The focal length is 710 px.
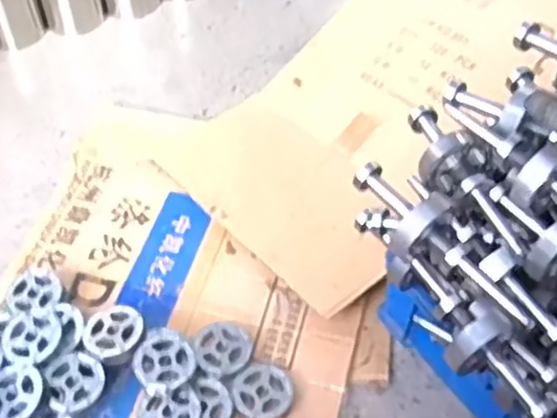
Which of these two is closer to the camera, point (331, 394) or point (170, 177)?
point (331, 394)

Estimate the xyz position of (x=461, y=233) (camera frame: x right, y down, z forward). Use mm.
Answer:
(190, 25, 734)

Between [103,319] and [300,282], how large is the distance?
27.2cm

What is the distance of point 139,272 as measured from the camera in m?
1.05

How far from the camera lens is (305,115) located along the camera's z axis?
3.958 feet

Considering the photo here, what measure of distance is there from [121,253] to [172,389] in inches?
10.61

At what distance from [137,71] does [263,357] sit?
0.80m

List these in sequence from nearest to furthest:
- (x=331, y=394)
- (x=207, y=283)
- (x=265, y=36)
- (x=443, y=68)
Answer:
(x=331, y=394)
(x=207, y=283)
(x=443, y=68)
(x=265, y=36)

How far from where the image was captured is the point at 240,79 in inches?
53.30

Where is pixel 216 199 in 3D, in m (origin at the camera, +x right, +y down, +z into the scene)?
(-0.097, -0.016, 1.108)

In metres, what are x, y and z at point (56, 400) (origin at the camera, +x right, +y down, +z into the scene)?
(-0.275, 0.238, 0.871)

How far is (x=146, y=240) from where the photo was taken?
1.09 metres

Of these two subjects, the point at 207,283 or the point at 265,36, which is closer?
the point at 207,283

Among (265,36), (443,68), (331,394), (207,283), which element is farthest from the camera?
(265,36)

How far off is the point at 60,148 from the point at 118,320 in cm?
42.9

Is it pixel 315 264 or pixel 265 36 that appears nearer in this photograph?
pixel 315 264

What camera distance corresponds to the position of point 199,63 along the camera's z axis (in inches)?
55.83

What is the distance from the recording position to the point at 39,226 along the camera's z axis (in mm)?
1107

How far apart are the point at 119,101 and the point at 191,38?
32.2 centimetres

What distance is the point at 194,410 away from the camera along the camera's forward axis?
88.5 centimetres

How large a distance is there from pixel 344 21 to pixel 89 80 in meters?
0.57

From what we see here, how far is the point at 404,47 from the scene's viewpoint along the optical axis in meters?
1.17

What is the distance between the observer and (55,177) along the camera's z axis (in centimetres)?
118.7
